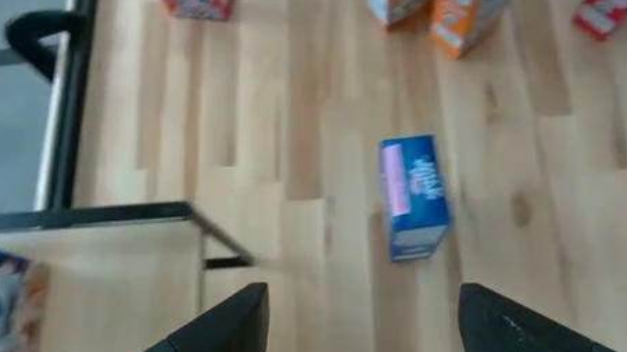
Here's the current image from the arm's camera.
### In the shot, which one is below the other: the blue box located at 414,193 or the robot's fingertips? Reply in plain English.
The robot's fingertips appear below the blue box located at 414,193 in the shot.

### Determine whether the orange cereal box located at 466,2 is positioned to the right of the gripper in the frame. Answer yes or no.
yes

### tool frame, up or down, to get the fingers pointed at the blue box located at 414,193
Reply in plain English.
Move down.

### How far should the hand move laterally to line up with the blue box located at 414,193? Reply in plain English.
That's 50 mm to the right.

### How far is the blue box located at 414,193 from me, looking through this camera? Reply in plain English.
324 mm, roughly.

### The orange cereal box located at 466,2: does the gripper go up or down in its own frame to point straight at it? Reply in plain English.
Move up.

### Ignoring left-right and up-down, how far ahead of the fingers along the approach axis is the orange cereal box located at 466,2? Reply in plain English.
365 mm from the fingertips.

